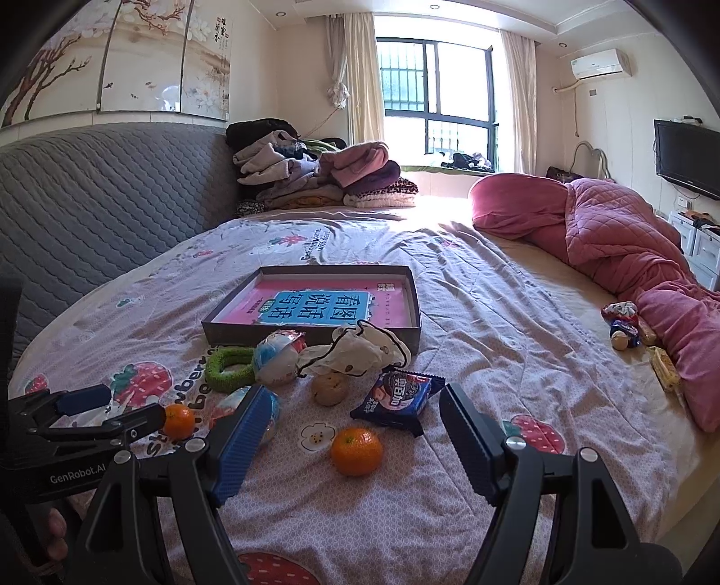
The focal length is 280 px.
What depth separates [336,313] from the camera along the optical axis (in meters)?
0.420

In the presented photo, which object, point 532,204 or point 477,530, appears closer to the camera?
point 477,530

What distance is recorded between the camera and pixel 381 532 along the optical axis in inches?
5.87

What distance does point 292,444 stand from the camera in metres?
0.221

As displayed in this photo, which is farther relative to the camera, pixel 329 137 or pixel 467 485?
pixel 329 137

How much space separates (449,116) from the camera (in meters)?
2.743

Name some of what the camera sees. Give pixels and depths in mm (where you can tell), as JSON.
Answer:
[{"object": "dark shallow box", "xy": [311, 335]}, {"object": "white cloth pouch", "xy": [356, 349], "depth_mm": 234}, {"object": "pink quilt", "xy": [630, 252]}, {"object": "blue snack pack", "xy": [398, 398], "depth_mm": 237}, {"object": "green ring", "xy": [230, 368]}]

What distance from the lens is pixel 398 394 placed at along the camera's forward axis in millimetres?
243

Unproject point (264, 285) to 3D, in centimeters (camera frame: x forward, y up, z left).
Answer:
(52.6, 5.9, 18.4)

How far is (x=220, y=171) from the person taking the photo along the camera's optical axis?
120.1cm

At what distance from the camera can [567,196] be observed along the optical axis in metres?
0.669

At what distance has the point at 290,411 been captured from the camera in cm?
24.8

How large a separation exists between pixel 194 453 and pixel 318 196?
144.9cm

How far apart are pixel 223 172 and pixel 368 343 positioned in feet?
4.813

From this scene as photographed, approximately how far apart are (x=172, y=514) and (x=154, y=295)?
50.4 cm

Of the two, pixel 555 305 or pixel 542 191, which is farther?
pixel 542 191

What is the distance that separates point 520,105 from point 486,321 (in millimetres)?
3121

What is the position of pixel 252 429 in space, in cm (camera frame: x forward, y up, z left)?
(9.1, -4.2, 3.9)
